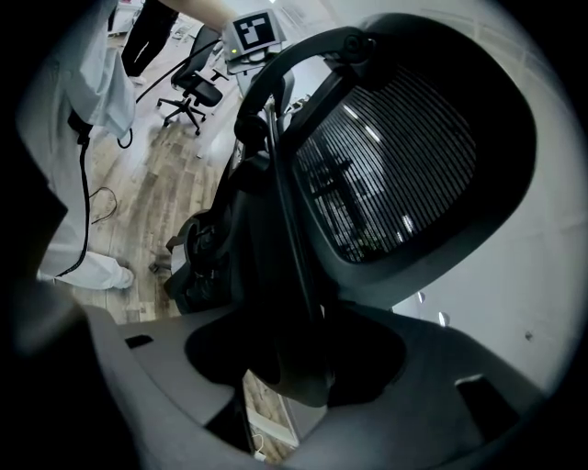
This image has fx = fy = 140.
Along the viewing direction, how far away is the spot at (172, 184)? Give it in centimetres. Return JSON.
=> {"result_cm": 86.5}
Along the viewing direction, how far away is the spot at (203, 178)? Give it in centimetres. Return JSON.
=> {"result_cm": 113.5}
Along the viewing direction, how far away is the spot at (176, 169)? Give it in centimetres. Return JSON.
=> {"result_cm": 92.5}
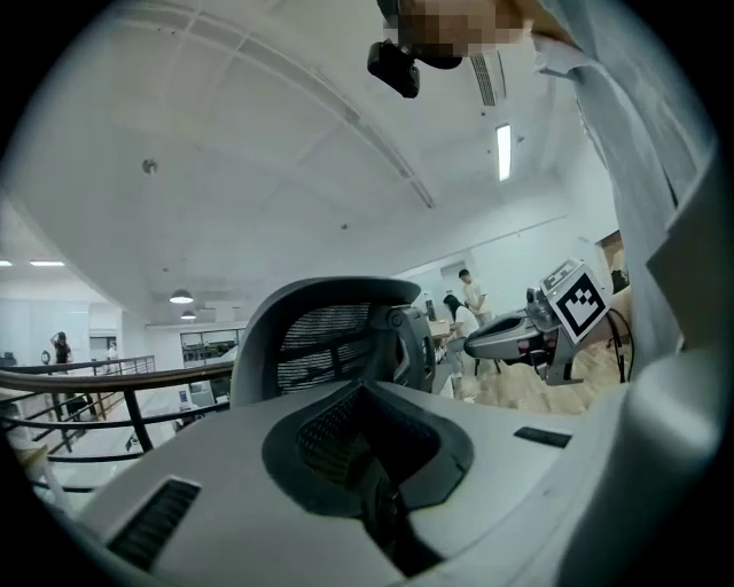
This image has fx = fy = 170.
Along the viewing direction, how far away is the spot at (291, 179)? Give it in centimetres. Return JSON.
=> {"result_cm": 217.6}
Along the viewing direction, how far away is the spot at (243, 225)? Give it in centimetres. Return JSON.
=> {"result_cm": 266.5}
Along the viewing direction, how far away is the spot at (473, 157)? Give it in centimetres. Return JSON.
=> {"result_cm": 205.8}
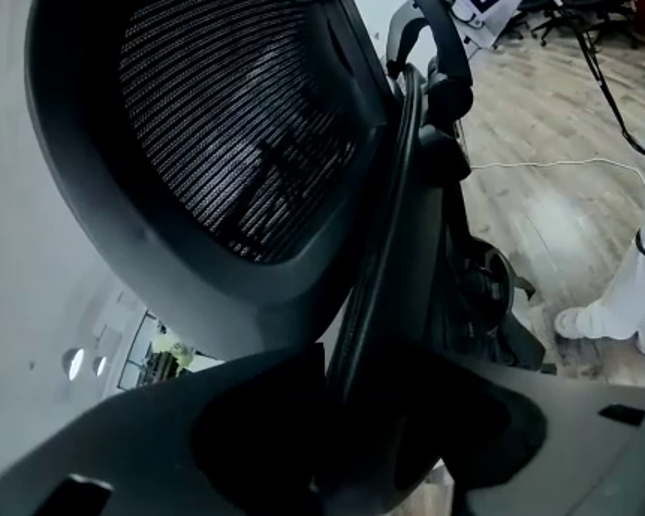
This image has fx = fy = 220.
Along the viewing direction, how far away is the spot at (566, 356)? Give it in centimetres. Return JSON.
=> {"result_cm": 50.9}
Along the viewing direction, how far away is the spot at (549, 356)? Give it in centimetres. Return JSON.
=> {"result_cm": 56.3}
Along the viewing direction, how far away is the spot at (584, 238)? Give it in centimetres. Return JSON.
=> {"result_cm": 56.1}
